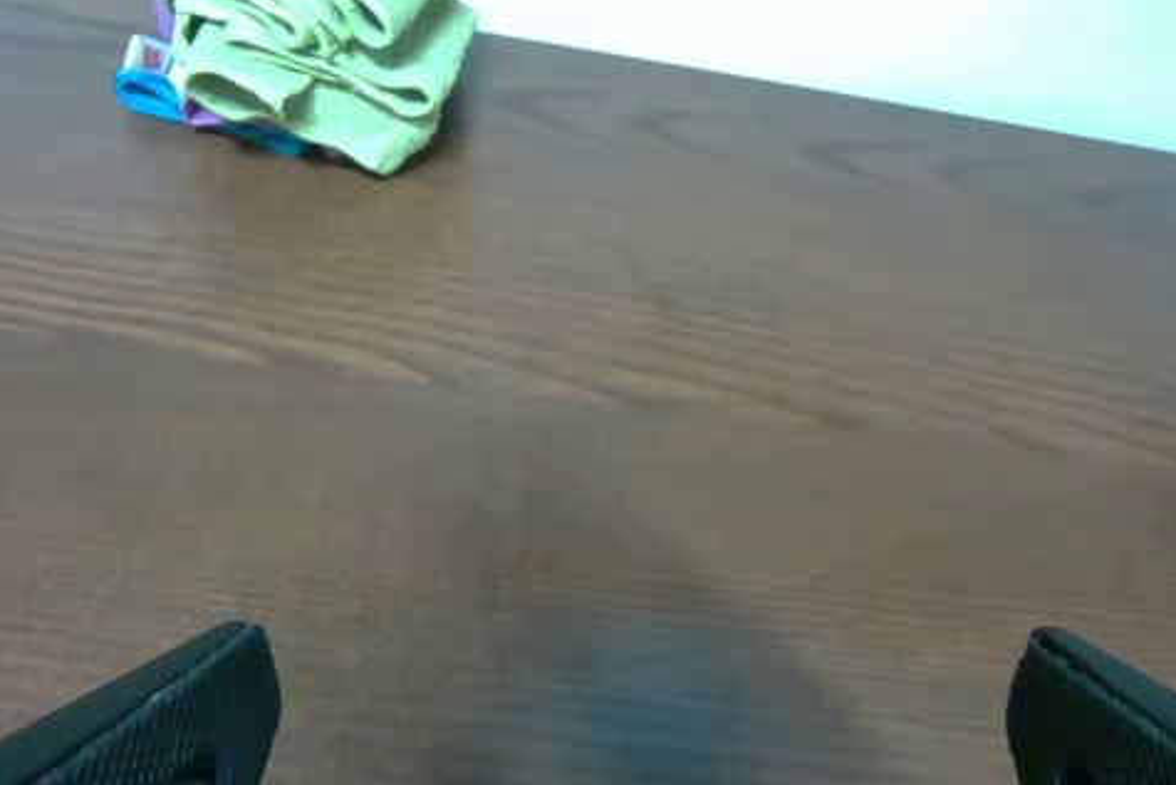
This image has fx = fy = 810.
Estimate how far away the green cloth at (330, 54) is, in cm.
39.4
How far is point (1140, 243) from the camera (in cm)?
51.3
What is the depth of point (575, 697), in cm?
23.6
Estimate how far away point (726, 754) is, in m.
0.232
